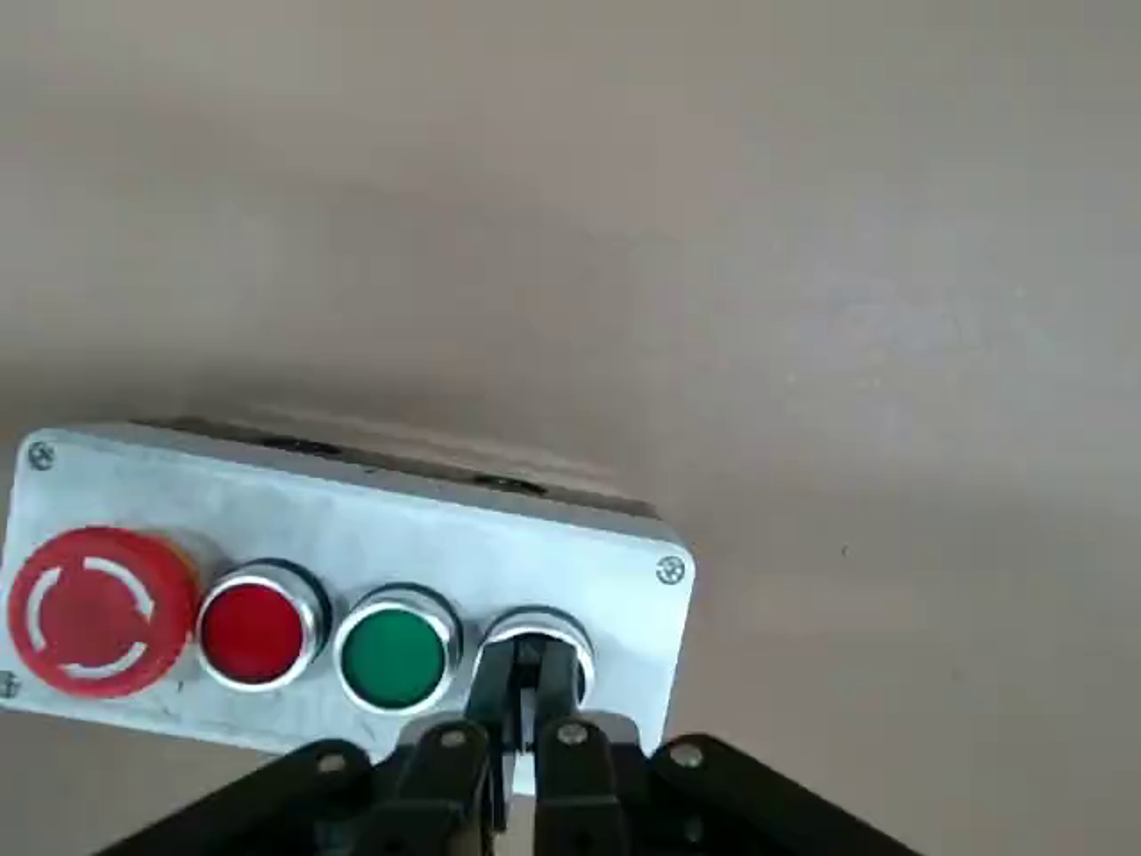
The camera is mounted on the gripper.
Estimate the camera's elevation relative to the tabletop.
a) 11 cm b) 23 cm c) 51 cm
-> b
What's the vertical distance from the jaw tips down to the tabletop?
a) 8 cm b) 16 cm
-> a
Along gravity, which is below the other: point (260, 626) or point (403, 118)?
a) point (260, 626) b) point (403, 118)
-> b
